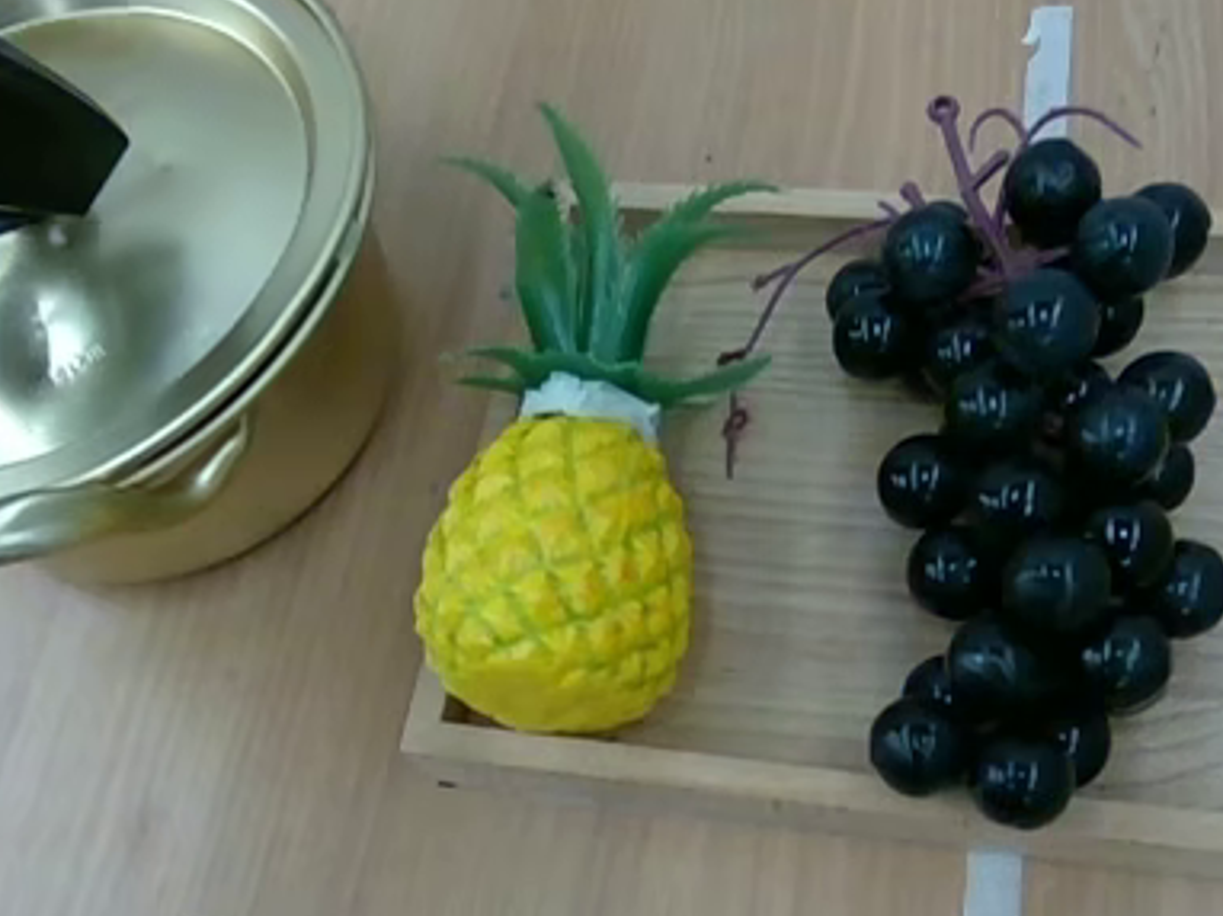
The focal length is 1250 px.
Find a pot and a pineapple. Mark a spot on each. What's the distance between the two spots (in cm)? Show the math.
Pot: at (110, 395), depth ~ 26.4 cm
Pineapple: at (558, 552), depth ~ 24.2 cm
Difference in the image plane ~ 10.6 cm
Depth difference = 26.4 - 24.2 = 2.2 cm
Total distance = sqrt(difference in the image plane**2 + depth difference**2) = sqrt(10.6**2 + 2.2**2) = 10.8 cm
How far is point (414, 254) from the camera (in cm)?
35.7
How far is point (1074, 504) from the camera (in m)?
0.250
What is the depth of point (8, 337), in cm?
26.9
